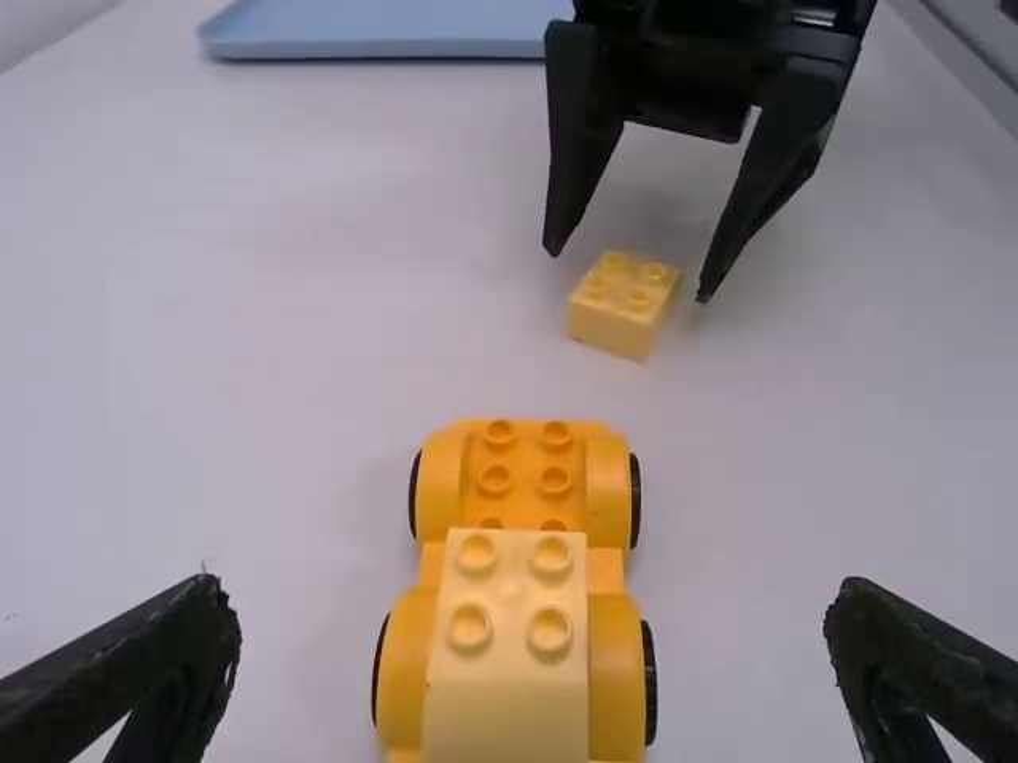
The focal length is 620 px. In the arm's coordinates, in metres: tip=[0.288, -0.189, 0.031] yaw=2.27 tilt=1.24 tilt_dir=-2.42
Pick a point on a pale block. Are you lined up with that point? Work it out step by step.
Pale block: pixel (509, 682)
Where the gripper would land if it went straight down: (542, 691)
Error right in the picture ≈ -0.007 m
Error up in the picture ≈ 0.002 m
Picture right, in the arm's axes = (cos(yaw), sin(yaw)) = (cos(2.27), sin(2.27)) = (-0.644, 0.765)
Picture up, in the arm's axes = (-sin(yaw), cos(yaw)) = (-0.765, -0.644)
Move = error right × picture right + error up × picture up = -0.007 × (-0.644, 0.765) + 0.002 × (-0.765, -0.644) = (0.003, -0.007) m
New position = tip + move = (0.288, -0.189) + (0.003, -0.007) = (0.291, -0.196) m
Distance to move = √(0.003² + (-0.007)²) = 0.008 m
Lined up (within 0.02 m)? 0.008 < 0.02, so yes
